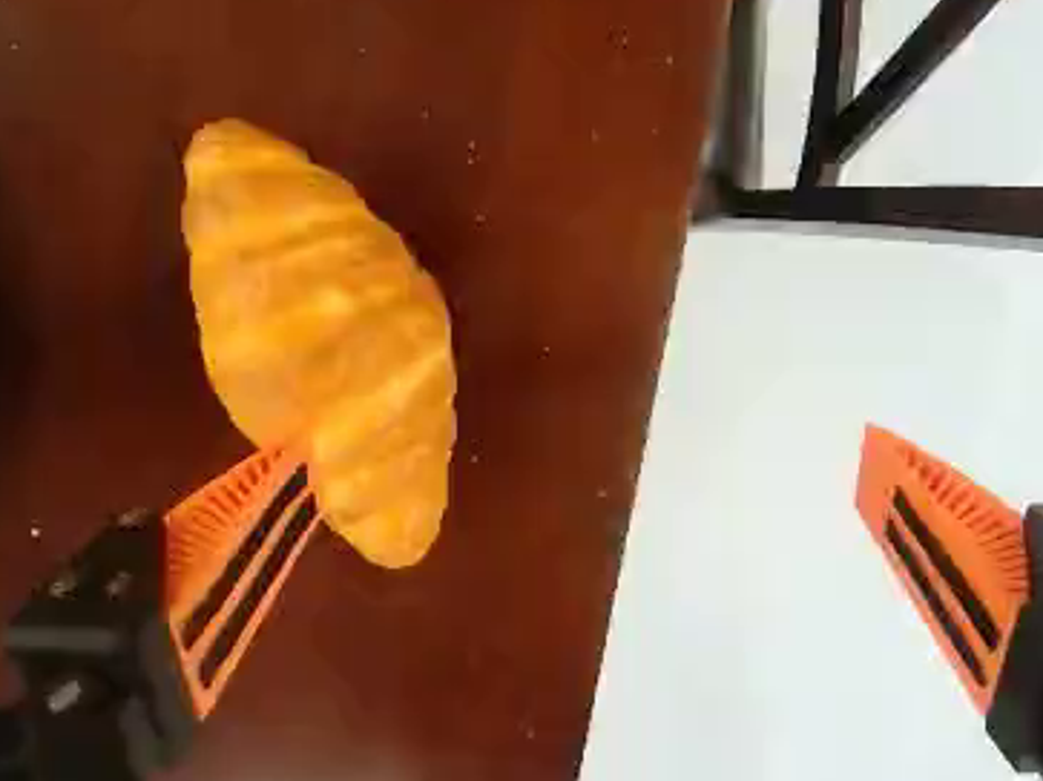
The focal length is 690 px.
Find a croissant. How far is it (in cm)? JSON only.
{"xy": [320, 314], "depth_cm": 18.6}
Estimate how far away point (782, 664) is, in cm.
113.9
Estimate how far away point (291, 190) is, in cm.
19.3
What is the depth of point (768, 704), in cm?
114.2
